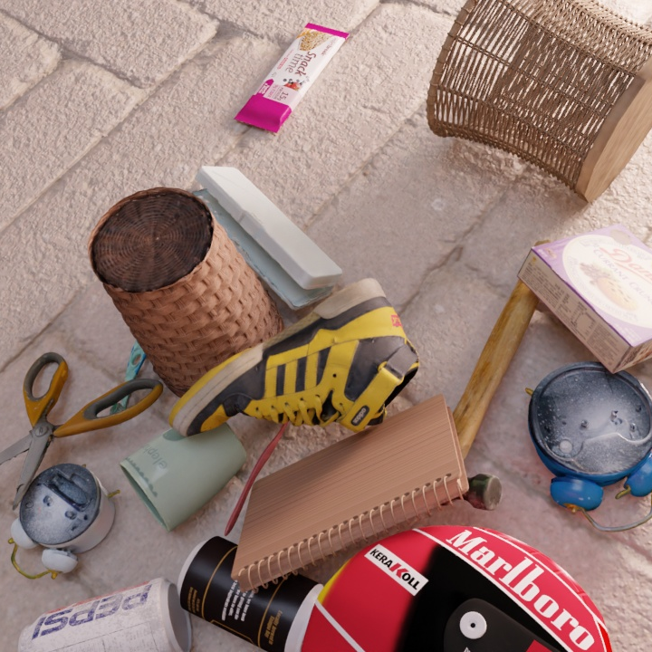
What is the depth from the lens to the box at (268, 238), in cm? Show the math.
Edge pixels: (198, 170), (325, 297)
Physical span across the view ≈ 20.2 cm
Apparent span = √((325 − 198)² + (297 − 170)²) = 180 px
Focal length ≈ 830 px
Distance from the camera = focal length × physical span / apparent span = 830 × 20.2 / 180 = 93.1 cm
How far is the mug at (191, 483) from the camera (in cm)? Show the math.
Edge pixels: (141, 499), (234, 432)
Physical span across the view ≈ 11.4 cm
Apparent span = √((234 − 141)² + (499 − 432)²) = 115 px
Distance from the camera = focal length × physical span / apparent span = 830 × 11.4 / 115 = 82.3 cm
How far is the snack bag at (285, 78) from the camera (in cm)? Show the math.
Edge pixels: (327, 27), (253, 126)
Physical span across the view ≈ 16.7 cm
Apparent span = √((327 − 253)² + (126 − 27)²) = 124 px
Distance from the camera = focal length × physical span / apparent span = 830 × 16.7 / 124 = 111.8 cm
